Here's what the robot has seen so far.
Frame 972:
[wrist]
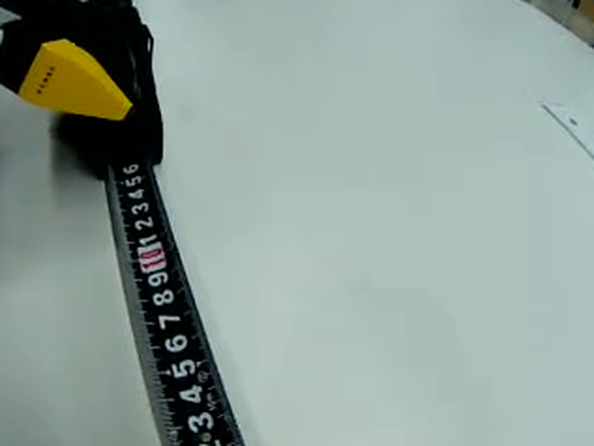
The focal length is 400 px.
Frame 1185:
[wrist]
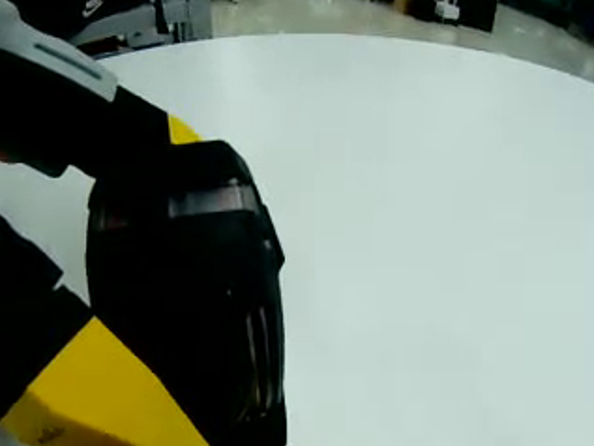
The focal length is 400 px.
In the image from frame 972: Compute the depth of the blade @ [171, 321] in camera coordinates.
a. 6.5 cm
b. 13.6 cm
b
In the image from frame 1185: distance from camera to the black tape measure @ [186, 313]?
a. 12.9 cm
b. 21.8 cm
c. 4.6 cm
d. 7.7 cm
d
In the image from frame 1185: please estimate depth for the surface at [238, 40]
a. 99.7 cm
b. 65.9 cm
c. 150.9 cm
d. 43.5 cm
d
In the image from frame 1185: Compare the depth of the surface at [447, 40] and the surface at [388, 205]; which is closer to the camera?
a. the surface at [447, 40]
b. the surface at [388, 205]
b
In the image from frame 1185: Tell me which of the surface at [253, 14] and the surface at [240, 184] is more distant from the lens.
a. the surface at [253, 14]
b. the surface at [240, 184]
a
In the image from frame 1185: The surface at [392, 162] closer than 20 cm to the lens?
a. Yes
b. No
b
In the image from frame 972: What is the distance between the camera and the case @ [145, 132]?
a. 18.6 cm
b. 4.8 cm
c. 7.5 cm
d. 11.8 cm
a
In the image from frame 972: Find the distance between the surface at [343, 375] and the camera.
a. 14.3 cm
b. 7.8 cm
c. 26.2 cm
a
